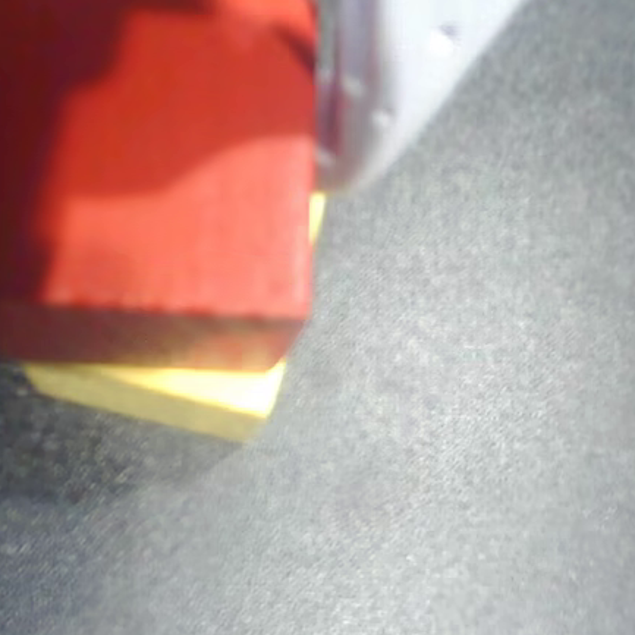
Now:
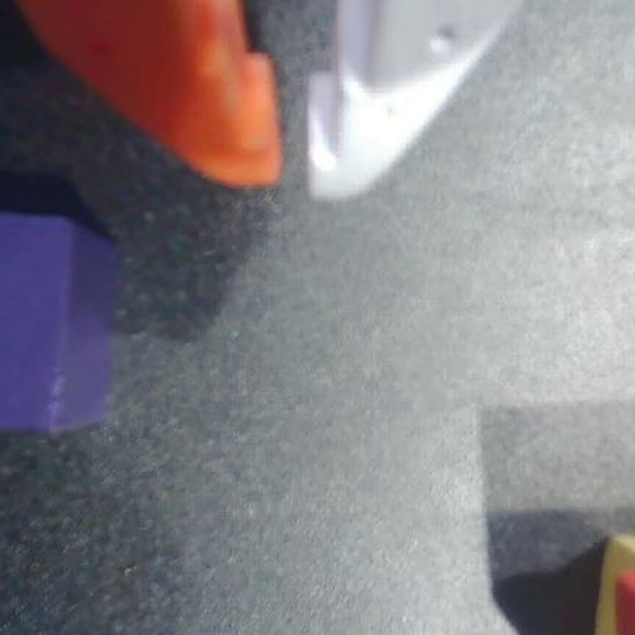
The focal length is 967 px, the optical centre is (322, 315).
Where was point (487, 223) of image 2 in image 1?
out of view
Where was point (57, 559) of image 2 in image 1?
out of view
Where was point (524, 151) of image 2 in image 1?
out of view
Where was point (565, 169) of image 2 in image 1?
out of view
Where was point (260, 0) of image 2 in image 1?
out of view
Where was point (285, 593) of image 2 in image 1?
out of view
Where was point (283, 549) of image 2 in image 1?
out of view
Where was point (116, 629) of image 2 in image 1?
out of view
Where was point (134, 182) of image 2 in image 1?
out of view
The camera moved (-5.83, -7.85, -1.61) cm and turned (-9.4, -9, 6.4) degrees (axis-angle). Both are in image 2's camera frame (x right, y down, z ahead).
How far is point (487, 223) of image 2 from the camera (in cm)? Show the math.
In image 1: out of view, so can't triangulate
Depth ≈ 15.9 cm
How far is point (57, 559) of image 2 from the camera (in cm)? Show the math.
In image 1: out of view, so can't triangulate
Depth ≈ 15.9 cm
